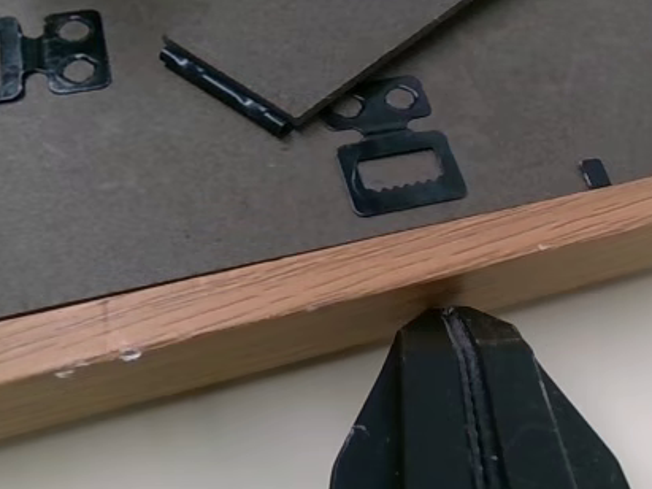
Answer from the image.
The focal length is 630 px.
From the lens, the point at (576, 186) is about 108 millimeters away.
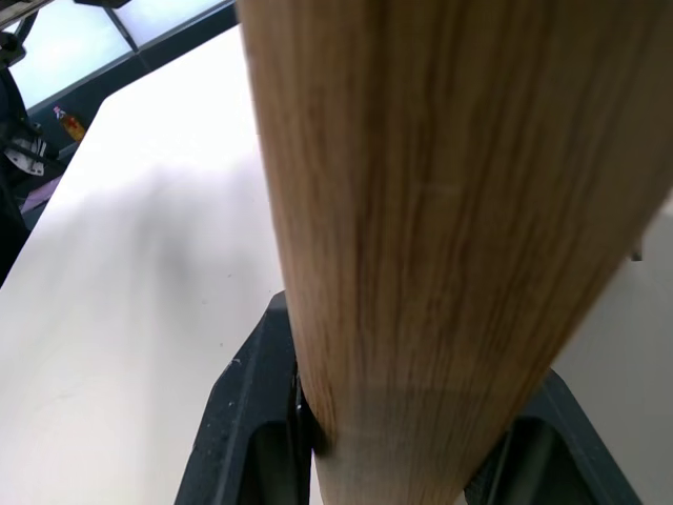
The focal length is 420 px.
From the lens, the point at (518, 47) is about 32 millimeters away.
